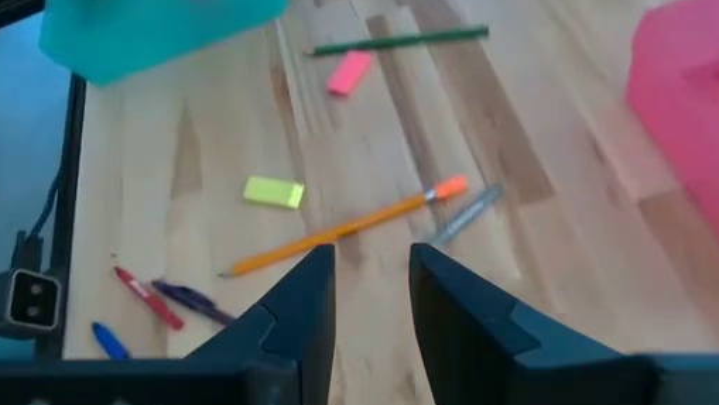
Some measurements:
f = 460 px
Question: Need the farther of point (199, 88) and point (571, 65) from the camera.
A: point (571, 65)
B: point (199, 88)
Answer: B: point (199, 88)

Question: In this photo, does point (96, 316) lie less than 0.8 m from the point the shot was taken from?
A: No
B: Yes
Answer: B: Yes

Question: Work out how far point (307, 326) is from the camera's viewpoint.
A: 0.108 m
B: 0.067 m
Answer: B: 0.067 m

